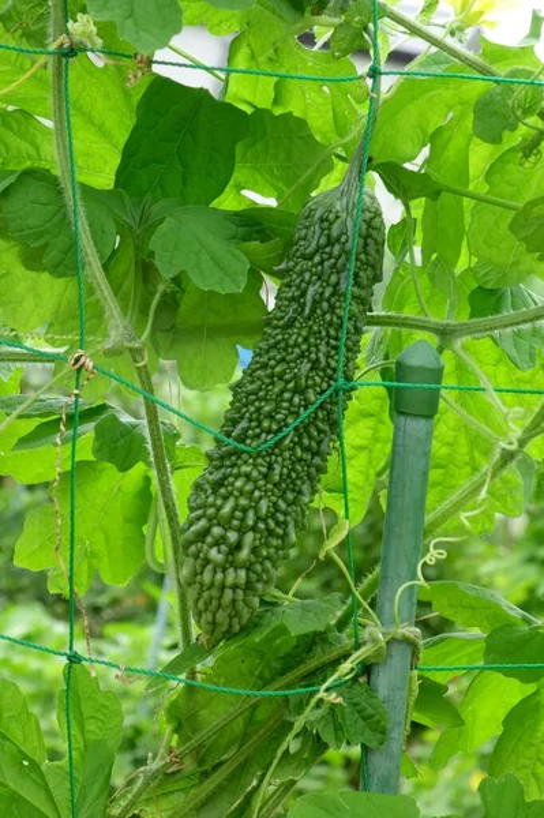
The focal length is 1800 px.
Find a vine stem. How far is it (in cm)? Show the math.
Location: (237, 715)
Edges: (115, 813), (352, 641)
Size in pixels = sqrt((352 - 115)^2 + (813 - 641)^2) = 293 px
Actual size: about 15.3 cm
Distance = focal length * actual size / size in pixels = 1800 * 15.3 / 293 = 94.0 cm
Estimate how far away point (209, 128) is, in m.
0.954
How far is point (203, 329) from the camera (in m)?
0.990
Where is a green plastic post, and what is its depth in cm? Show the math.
Location: (401, 546)
Edges: (381, 791), (421, 341)
Size in pixels = sqrt((421 - 381)^2 + (791 - 341)^2) = 452 px
Actual size: about 22.7 cm
Distance = focal length * actual size / size in pixels = 1800 * 22.7 / 452 = 90.4 cm
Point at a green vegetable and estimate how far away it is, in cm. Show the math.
Location: (273, 400)
Edges: (207, 641), (351, 175)
Size in pixels = sqrt((351 - 207)^2 + (641 - 175)^2) = 488 px
Actual size: about 24.6 cm
Distance = focal length * actual size / size in pixels = 1800 * 24.6 / 488 = 90.7 cm
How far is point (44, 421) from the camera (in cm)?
100.9
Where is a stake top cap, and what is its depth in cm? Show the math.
Location: (419, 372)
Edges: (415, 413), (421, 341)
Size in pixels = sqrt((421 - 415)^2 + (413 - 341)^2) = 72 px
Actual size: about 3.6 cm
Distance = focal length * actual size / size in pixels = 1800 * 3.6 / 72 = 90.0 cm
